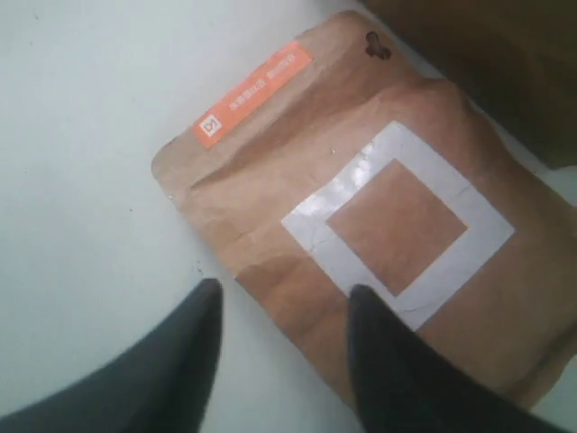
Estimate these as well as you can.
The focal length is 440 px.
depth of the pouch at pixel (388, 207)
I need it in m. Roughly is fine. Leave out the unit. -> 0.17
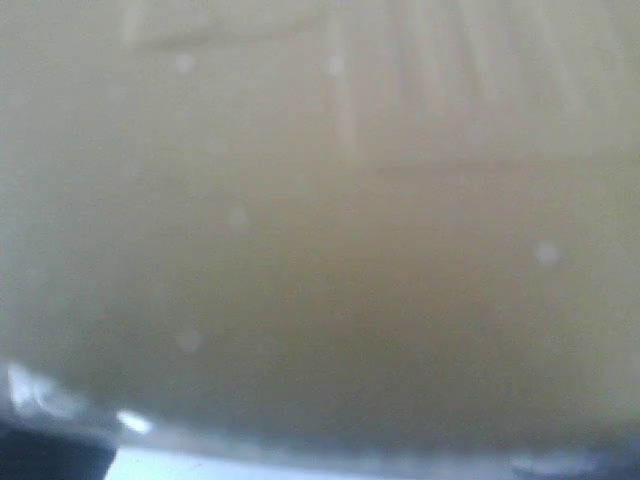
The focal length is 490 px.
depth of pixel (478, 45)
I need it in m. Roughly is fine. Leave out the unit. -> 0.22
